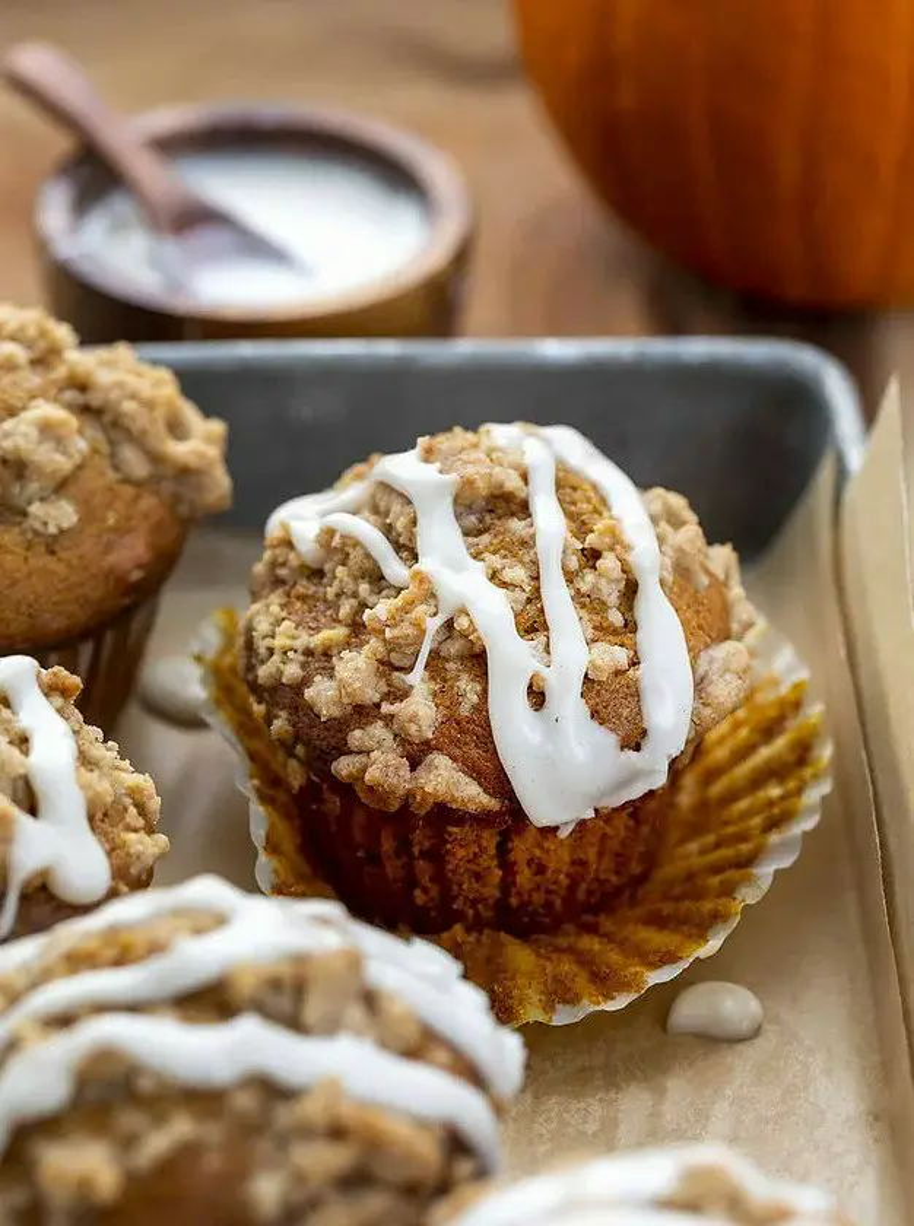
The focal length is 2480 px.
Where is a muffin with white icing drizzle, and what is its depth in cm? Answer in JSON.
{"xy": [498, 705], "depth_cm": 35.3}
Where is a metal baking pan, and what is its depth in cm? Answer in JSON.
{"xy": [584, 386], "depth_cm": 44.3}
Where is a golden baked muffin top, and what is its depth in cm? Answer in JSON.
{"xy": [387, 610], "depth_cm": 35.8}
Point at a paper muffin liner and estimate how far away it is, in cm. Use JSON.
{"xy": [688, 870], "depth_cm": 38.6}
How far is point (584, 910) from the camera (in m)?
0.383
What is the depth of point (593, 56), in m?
0.505
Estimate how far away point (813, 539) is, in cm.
43.3
